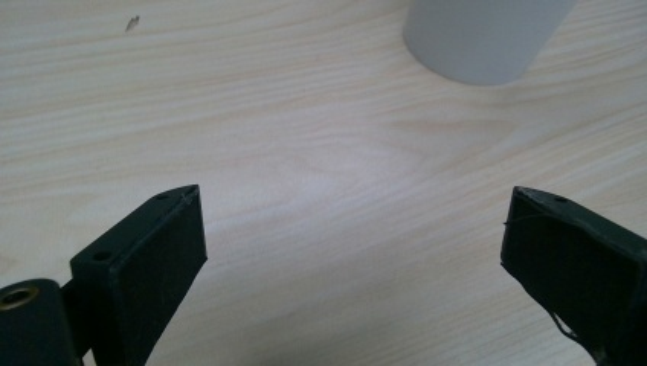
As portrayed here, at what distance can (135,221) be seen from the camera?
0.233 feet

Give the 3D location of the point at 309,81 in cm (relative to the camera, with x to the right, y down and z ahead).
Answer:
(-0.9, -5.9, 19.2)

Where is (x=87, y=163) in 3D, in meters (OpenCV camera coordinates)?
(-0.111, -0.009, 0.155)

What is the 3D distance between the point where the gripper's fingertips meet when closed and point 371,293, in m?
0.042

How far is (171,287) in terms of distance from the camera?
7.6cm

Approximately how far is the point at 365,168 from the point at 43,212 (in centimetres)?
14.4

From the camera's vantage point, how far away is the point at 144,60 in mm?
194

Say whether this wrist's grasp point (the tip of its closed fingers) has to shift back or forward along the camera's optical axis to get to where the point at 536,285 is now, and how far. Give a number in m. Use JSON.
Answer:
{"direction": "back", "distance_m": 0.032}

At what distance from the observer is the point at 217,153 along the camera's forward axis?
0.162 m

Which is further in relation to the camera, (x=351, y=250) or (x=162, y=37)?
(x=162, y=37)

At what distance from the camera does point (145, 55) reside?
0.196m

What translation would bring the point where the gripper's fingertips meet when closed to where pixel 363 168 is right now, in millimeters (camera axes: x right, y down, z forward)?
(10, -15, 49)

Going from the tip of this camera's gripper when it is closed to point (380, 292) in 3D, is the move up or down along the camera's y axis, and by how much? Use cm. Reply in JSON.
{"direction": "down", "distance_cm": 3.6}

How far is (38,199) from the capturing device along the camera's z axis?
0.145 meters

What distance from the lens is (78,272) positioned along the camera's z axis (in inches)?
2.30

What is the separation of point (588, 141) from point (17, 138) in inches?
11.61

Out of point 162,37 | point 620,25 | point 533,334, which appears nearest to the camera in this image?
point 533,334

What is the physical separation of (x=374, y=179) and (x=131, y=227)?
0.367 ft

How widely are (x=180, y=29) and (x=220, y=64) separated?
44 mm

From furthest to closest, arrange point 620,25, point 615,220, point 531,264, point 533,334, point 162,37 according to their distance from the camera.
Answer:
point 620,25 > point 162,37 > point 615,220 > point 533,334 > point 531,264

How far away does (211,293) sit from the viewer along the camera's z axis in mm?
128

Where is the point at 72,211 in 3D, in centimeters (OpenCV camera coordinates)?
(-10.9, 1.2, 14.2)

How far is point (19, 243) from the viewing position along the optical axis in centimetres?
13.4

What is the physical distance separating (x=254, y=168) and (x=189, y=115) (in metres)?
0.049

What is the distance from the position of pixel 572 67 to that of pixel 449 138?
11.3cm

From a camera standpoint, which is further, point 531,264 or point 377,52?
point 377,52

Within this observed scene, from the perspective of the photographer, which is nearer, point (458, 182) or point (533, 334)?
point (533, 334)
